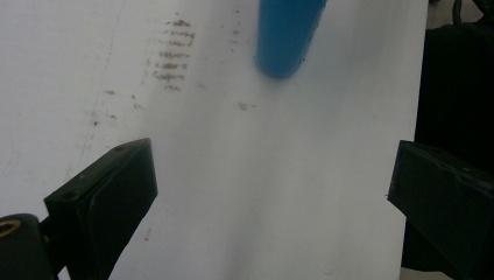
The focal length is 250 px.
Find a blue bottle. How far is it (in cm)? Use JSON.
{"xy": [289, 16], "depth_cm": 15.9}
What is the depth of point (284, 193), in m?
0.225
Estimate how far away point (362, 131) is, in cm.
23.5
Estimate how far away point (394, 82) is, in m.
0.243
